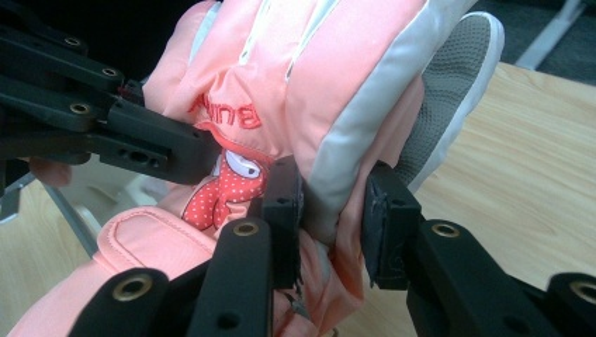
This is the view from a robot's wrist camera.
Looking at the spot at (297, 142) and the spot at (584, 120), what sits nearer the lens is the spot at (297, 142).
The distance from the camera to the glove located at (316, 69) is 8 centimetres.
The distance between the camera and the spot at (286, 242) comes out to 7 centimetres.
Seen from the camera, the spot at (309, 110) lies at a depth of 8 centimetres.
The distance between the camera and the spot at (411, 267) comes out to 7 centimetres.
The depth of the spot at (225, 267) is 5 centimetres.
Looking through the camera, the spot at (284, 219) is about 7 centimetres away.
